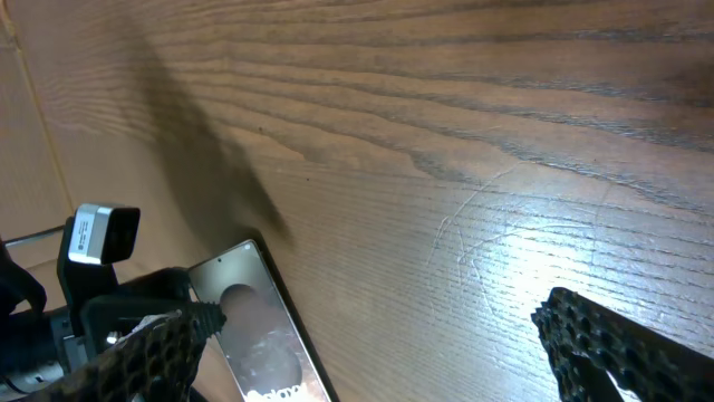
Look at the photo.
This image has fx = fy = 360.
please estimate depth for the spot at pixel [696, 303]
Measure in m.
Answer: Somewhere near 0.126 m.
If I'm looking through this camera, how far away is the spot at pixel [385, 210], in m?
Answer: Estimated at 0.203 m.
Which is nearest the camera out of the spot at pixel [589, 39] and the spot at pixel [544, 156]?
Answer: That would be the spot at pixel [589, 39].
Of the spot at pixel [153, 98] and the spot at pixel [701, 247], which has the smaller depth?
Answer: The spot at pixel [701, 247] is closer to the camera.
